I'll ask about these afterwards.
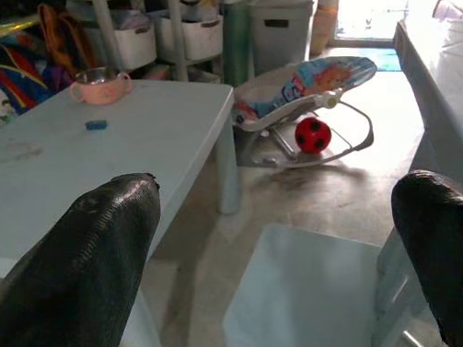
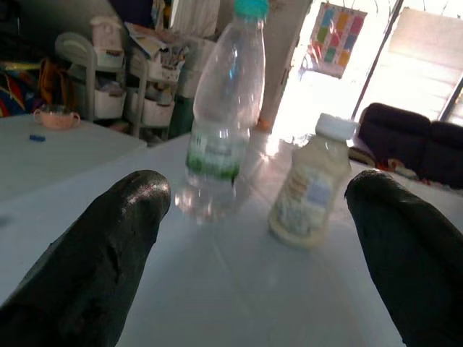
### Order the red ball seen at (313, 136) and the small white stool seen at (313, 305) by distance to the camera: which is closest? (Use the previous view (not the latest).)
the small white stool

